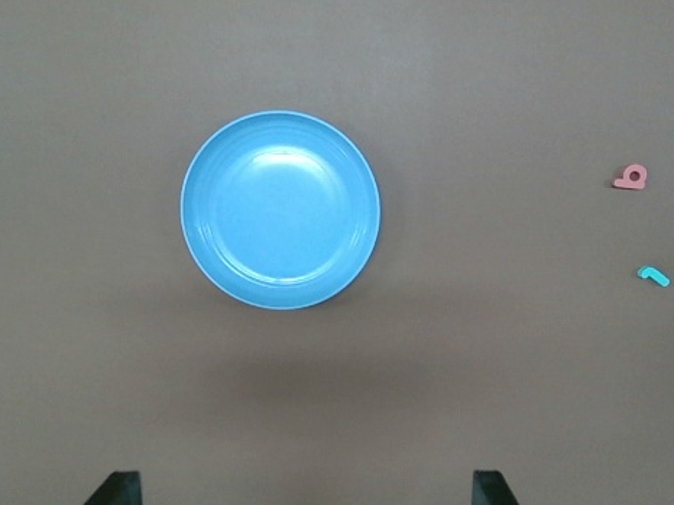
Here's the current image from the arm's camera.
1. How far away does the surface at (531, 68) sit from the point where this was shot? Measure in inches.
Depth: 22.1 in.
2. Guess how far the surface at (401, 226) is from the lens. Measure in inches.
23.1 in.
3. Please tell me the depth of the surface at (493, 171) as seen from the camera. Measure in inches.
22.8 in.
4. What's the depth to the surface at (466, 3)? Measure in inches.
The camera is 21.7 in from the surface at (466, 3).
5. From the camera, how far is the surface at (178, 308)? Measure in inches.
Roughly 23.6 in.
6. Estimate depth: the surface at (73, 378). Measure in inches.
Its depth is about 24.0 in.
7. Where along the depth axis is the surface at (524, 442), counting from the camera? Measure in inches.
It's about 24.7 in away.
8. Calculate the distance from the surface at (466, 3) to the surface at (178, 308). Measure in inches.
roughly 16.8 in
